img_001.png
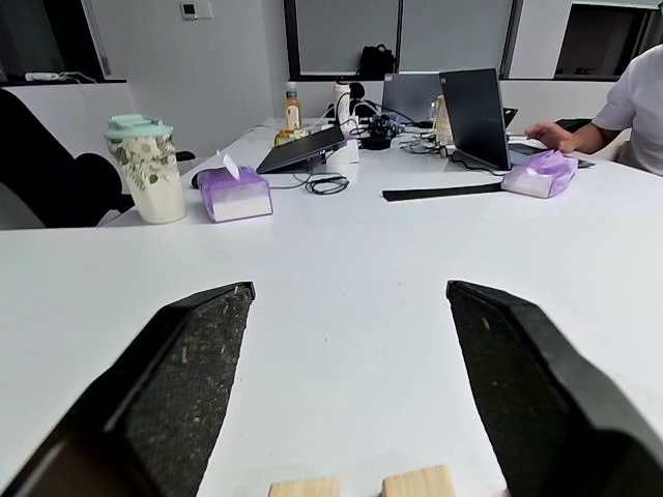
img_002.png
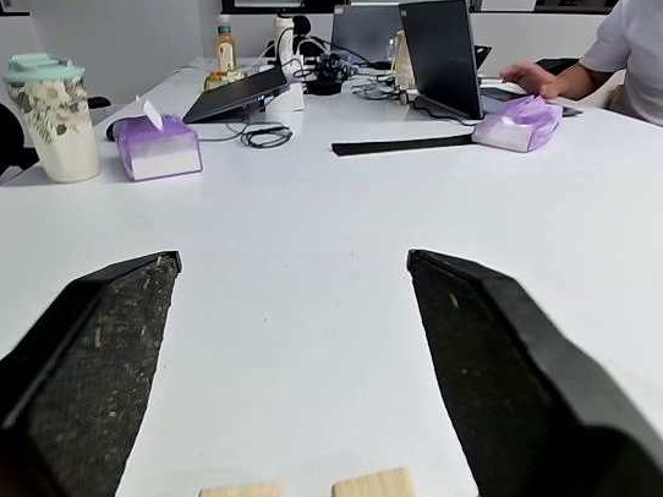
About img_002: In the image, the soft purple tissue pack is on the right.
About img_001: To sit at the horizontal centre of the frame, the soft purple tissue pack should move left.
